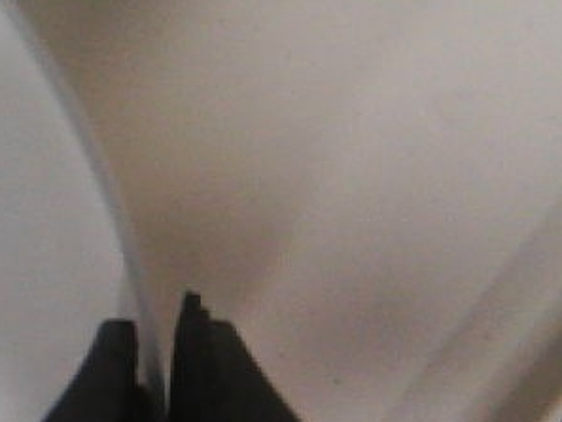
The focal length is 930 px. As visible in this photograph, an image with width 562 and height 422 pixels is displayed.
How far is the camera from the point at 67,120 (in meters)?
0.153

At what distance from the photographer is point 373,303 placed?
0.558ft

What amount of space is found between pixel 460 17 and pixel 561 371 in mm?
63

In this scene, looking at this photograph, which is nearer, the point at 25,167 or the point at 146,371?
the point at 146,371

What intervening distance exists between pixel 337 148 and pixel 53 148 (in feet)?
0.163

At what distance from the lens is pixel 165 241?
0.542 feet

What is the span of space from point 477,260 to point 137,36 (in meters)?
0.072

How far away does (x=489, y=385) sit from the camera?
17.2 centimetres

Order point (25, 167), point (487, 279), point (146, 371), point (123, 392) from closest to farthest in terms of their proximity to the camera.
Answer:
point (123, 392) < point (146, 371) < point (25, 167) < point (487, 279)

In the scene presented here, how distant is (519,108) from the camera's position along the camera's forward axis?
0.547 feet

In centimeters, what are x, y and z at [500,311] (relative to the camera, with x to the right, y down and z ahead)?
(3.9, 1.8, 17.2)

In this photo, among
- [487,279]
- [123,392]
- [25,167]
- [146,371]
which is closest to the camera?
[123,392]

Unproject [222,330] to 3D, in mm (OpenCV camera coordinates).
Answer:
(-7, 15, 118)

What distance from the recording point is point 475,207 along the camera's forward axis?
16.9 centimetres

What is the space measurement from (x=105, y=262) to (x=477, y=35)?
0.075m

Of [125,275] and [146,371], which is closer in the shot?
[146,371]

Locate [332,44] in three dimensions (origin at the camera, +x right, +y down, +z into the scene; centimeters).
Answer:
(0.9, -2.9, 16.2)

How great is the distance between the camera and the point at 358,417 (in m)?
0.173

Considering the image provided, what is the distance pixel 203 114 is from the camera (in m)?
0.162

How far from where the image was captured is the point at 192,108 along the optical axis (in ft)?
0.531

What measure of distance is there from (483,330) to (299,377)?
3.4 centimetres

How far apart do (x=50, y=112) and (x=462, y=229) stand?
75mm
